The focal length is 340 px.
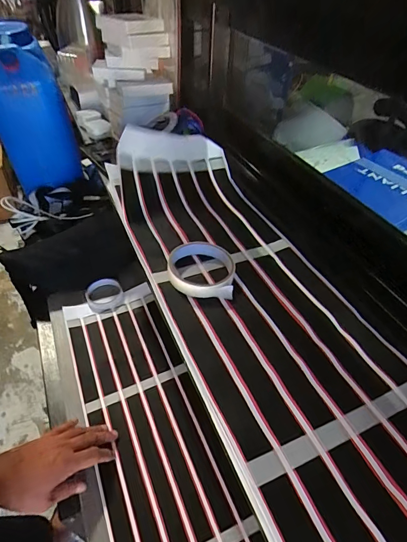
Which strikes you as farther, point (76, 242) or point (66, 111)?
point (66, 111)

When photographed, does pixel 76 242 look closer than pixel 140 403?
No

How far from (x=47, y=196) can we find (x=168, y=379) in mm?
650

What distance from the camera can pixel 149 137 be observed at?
21.95 inches

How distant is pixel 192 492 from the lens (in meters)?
0.535

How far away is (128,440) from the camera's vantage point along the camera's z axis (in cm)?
58.8

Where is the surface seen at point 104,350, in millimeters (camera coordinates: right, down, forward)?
(-206, 166, 713)

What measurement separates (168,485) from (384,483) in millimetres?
377

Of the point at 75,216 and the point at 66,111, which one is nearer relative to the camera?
the point at 75,216

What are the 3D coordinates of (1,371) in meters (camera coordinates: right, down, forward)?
(-0.907, 0.450, 1.532)

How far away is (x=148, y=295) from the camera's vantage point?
0.793 meters

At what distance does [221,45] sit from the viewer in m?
0.590

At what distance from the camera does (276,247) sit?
0.493m

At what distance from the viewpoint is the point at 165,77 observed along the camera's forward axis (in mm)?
753

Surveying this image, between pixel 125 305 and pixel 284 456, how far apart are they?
56.7 centimetres

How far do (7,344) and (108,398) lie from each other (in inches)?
48.33

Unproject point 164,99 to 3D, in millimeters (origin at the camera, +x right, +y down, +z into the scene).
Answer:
(-83, -366, 725)

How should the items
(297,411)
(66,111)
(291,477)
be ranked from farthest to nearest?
(66,111), (297,411), (291,477)

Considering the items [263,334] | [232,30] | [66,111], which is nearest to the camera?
[263,334]

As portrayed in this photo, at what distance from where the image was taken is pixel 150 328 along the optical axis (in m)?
0.745

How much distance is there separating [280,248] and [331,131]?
1.147ft

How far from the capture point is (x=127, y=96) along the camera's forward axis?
0.707 meters

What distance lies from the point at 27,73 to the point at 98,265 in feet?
1.682
